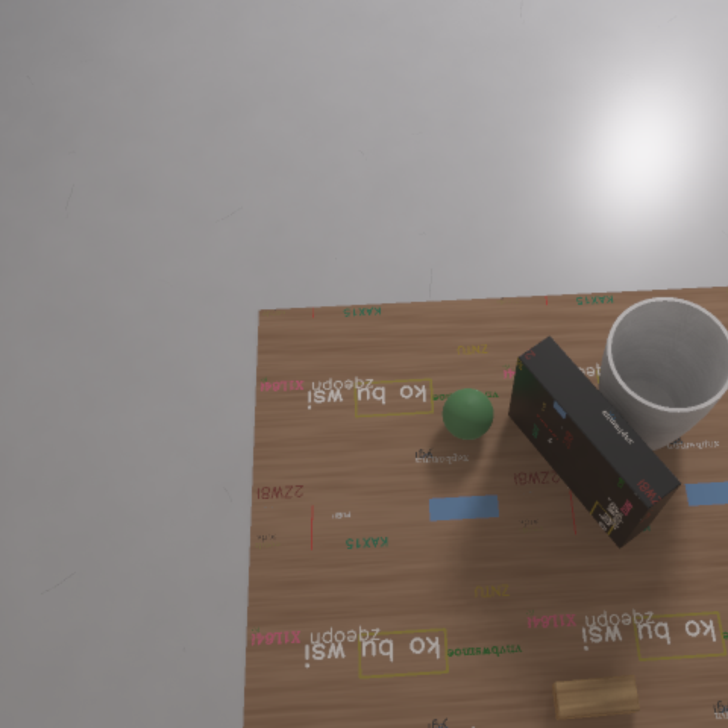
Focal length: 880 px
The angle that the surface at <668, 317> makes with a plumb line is 3 deg.
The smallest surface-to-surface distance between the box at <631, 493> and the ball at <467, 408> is 0.5 in.
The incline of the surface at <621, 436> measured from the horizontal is 0 deg.
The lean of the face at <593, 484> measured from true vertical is 0 deg.
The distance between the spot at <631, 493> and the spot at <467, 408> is 5.8 in.
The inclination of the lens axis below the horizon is 64 deg.
